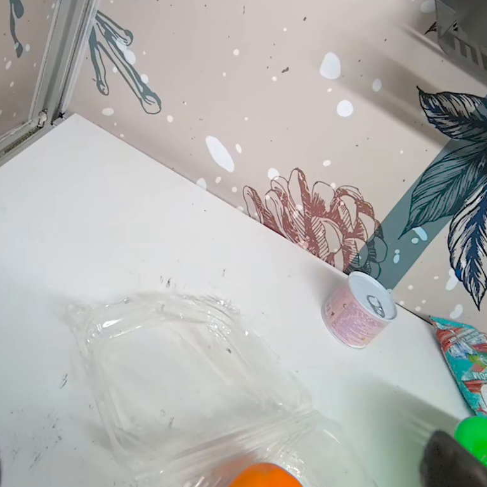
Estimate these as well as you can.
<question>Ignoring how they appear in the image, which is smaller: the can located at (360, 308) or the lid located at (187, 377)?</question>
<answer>can</answer>
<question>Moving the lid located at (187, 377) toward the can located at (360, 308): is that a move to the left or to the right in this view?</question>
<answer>right</answer>
